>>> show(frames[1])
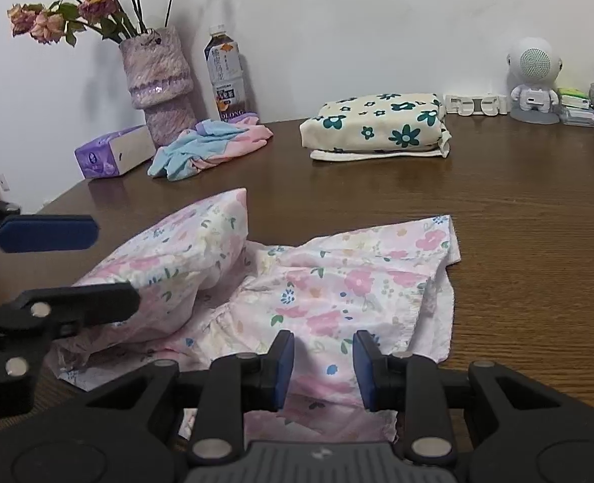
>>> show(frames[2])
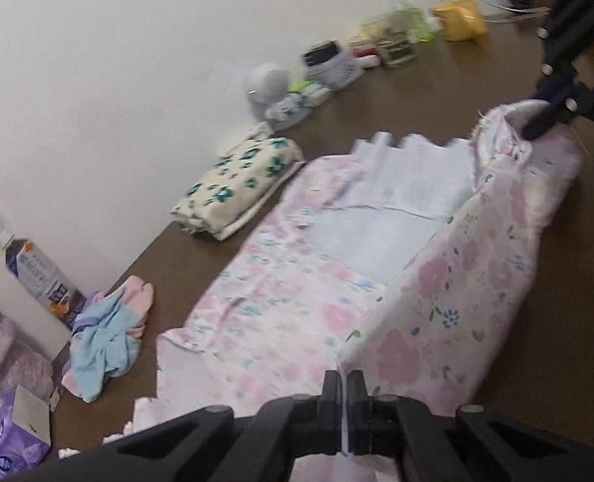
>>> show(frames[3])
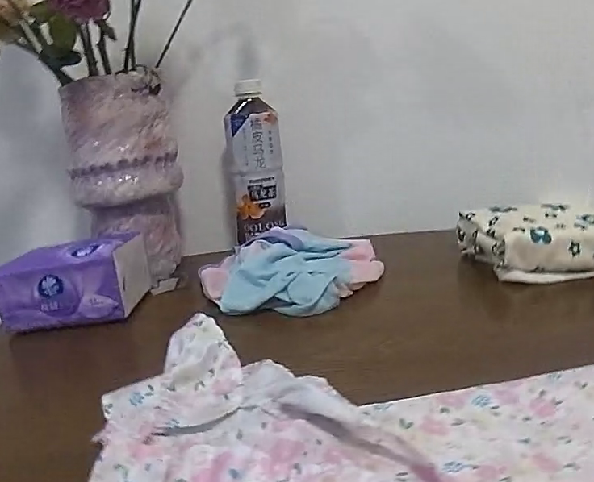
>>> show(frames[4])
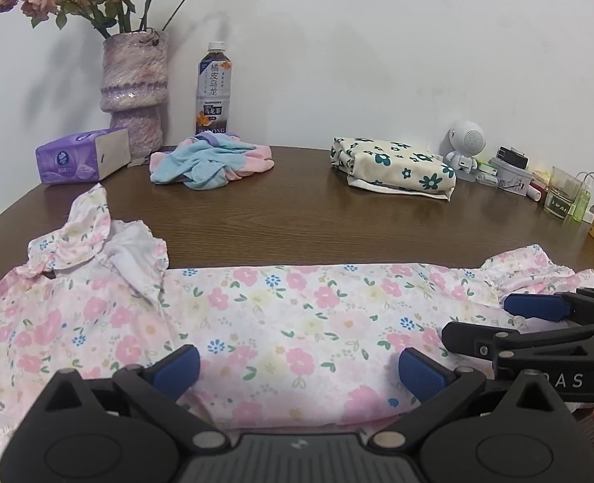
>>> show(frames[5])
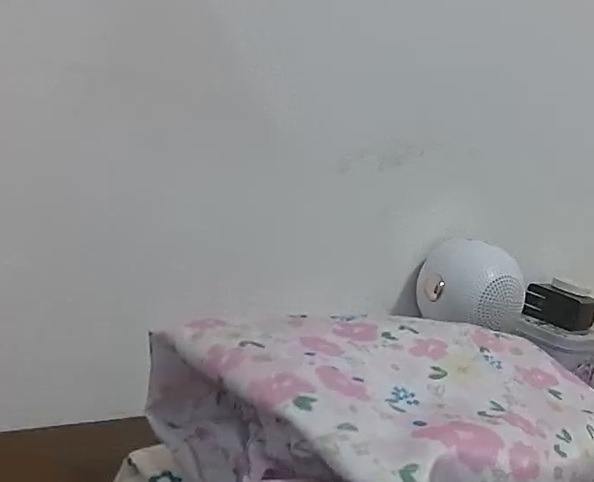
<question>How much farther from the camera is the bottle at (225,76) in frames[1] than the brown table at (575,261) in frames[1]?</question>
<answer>16.8 inches</answer>
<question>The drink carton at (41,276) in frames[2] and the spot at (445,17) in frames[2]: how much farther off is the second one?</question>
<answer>6.4 inches</answer>
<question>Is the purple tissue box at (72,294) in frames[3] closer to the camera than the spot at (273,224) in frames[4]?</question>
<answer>No</answer>
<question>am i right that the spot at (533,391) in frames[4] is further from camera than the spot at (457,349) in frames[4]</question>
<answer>No</answer>
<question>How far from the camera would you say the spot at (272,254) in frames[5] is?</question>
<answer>17.2 inches</answer>
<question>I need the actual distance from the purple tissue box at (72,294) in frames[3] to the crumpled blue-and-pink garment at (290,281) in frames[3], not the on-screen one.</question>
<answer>8.1 inches</answer>
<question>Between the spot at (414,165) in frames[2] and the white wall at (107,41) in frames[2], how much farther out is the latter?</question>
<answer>8.1 inches</answer>
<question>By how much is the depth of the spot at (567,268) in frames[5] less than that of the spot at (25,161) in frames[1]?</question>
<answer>21.3 inches</answer>
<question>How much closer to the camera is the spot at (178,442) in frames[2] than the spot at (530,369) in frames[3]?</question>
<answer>12.0 inches</answer>
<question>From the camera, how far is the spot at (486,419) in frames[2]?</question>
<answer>3.1 inches</answer>
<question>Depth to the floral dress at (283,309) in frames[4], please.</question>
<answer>7.1 inches</answer>
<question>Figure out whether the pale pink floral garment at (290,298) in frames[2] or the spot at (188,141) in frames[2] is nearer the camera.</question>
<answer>The pale pink floral garment at (290,298) in frames[2]</answer>
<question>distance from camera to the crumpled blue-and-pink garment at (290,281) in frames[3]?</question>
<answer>20.7 inches</answer>
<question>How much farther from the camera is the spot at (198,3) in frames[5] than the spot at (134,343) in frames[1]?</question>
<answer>7.2 inches</answer>
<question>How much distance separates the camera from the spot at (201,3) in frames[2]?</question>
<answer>25.6 inches</answer>
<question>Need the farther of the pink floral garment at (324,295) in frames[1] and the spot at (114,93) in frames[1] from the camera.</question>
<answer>The spot at (114,93) in frames[1]</answer>
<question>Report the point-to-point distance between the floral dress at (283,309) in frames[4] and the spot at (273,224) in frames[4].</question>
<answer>5.0 inches</answer>
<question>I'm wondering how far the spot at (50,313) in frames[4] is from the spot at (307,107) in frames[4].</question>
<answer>22.4 inches</answer>
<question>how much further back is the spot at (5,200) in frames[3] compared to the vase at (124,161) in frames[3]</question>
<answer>5.0 inches</answer>
